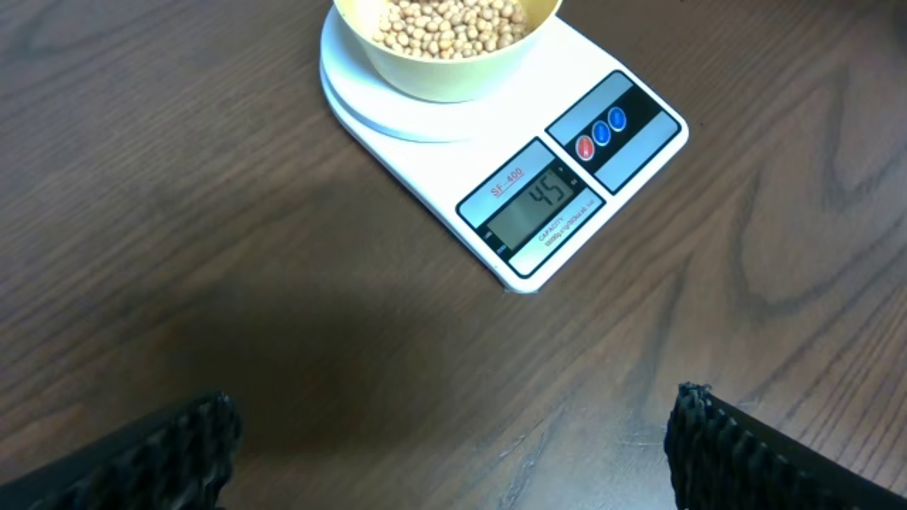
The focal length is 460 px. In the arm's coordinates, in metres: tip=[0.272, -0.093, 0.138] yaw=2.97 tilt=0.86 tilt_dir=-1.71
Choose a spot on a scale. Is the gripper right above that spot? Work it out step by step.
Scale: at (525, 162)
Spot straight below the gripper: (462, 437)
Error right in the image ≈ 0.035 m
Error up in the image ≈ 0.144 m
Image right, in the arm's axes = (cos(yaw), sin(yaw)) = (cos(2.97), sin(2.97)) = (-0.985, 0.171)
Image up, in the arm's axes = (-sin(yaw), cos(yaw)) = (-0.171, -0.985)
Move = error right × image right + error up × image up = 0.035 × (-0.985, 0.171) + 0.144 × (-0.171, -0.985) = (-0.059, -0.136) m
New position = tip + move = (0.272, -0.093) + (-0.059, -0.136) = (0.213, -0.229) m
Distance to move = √((-0.059)² + (-0.136)²) = 0.148 m
Lined up (within 0.02 m)? 0.148 ≥ 0.02, so no
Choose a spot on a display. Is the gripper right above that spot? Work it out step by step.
Display: at (546, 193)
Spot straight below the gripper: (462, 437)
Error right in the image ≈ 0.046 m
Error up in the image ≈ 0.126 m
Image right, in the arm's axes = (cos(yaw), sin(yaw)) = (cos(2.97), sin(2.97)) = (-0.985, 0.171)
Image up, in the arm's axes = (-sin(yaw), cos(yaw)) = (-0.171, -0.985)
Move = error right × image right + error up × image up = 0.046 × (-0.985, 0.171) + 0.126 × (-0.171, -0.985) = (-0.067, -0.116) m
New position = tip + move = (0.272, -0.093) + (-0.067, -0.116) = (0.205, -0.209) m
Distance to move = √((-0.067)² + (-0.116)²) = 0.134 m
Lined up (within 0.02 m)? 0.134 ≥ 0.02, so no
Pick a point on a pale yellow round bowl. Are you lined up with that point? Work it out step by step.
Pale yellow round bowl: at (435, 80)
Spot straight below the gripper: (462, 437)
Error right in the image ≈ -0.013 m
Error up in the image ≈ 0.160 m
Image right, in the arm's axes = (cos(yaw), sin(yaw)) = (cos(2.97), sin(2.97)) = (-0.985, 0.171)
Image up, in the arm's axes = (-sin(yaw), cos(yaw)) = (-0.171, -0.985)
Move = error right × image right + error up × image up = -0.013 × (-0.985, 0.171) + 0.160 × (-0.171, -0.985) = (-0.015, -0.160) m
New position = tip + move = (0.272, -0.093) + (-0.015, -0.160) = (0.257, -0.253) m
Distance to move = √((-0.015)² + (-0.160)²) = 0.161 m
Lined up (within 0.02 m)? 0.161 ≥ 0.02, so no
